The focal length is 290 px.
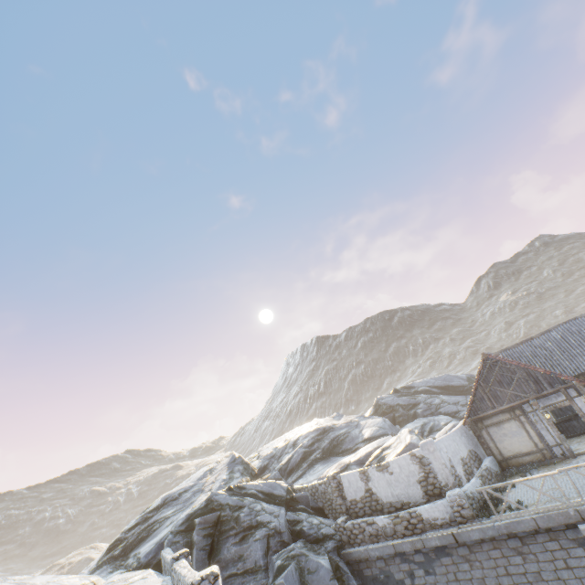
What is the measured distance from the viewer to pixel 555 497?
10.7 metres

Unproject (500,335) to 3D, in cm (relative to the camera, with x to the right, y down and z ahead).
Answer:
(5523, 1153, 7769)

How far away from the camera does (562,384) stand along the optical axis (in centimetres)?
1528

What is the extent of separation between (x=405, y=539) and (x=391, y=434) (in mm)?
14314

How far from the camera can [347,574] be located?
13.8 metres

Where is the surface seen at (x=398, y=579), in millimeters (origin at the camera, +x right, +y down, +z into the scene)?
(4798, 12912, 13180)

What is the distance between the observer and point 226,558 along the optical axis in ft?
48.8

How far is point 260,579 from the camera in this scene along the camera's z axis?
13.6 meters

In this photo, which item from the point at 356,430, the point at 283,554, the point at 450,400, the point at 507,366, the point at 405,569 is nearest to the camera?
the point at 405,569

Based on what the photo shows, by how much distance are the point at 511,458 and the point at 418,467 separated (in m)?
6.05

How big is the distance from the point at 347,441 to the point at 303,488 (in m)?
9.66

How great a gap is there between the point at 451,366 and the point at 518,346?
2412 inches

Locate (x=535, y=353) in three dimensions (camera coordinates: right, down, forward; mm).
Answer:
(17398, 4358, 20969)

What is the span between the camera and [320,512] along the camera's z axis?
17.7 meters

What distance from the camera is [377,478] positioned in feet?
51.3

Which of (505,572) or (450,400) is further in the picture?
(450,400)

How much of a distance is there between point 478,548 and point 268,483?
11606 millimetres

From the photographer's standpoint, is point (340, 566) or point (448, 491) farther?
point (340, 566)

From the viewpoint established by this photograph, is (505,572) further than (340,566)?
No

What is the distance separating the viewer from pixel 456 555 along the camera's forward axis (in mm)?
12164

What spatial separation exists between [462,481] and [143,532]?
70.9ft

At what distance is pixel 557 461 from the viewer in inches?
593

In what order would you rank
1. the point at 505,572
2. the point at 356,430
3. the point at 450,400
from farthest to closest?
the point at 450,400, the point at 356,430, the point at 505,572
